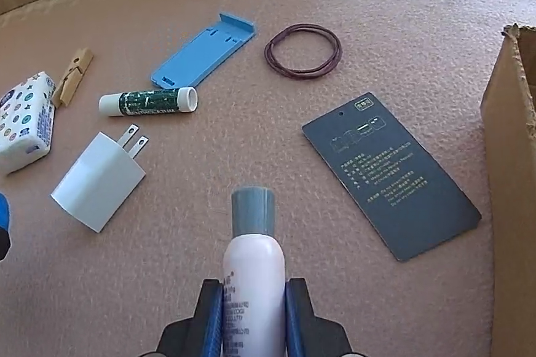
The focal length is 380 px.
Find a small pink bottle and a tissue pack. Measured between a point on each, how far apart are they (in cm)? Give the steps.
Small pink bottle: pixel (254, 289), depth ~ 11.5 cm
Tissue pack: pixel (21, 123), depth ~ 24.1 cm
Offset across the image ~ 19.0 cm
Depth offset = 24.1 - 11.5 = 12.6 cm
Straight-line distance = sqrt(offset across the image**2 + depth offset**2) = sqrt(19.0**2 + 12.6**2) = 22.8 cm
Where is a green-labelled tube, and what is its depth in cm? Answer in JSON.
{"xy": [150, 102], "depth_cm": 23.5}
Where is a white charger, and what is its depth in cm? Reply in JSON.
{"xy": [101, 185], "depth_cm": 19.6}
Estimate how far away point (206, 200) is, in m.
0.208
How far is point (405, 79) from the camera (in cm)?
21.5
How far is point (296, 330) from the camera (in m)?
0.094
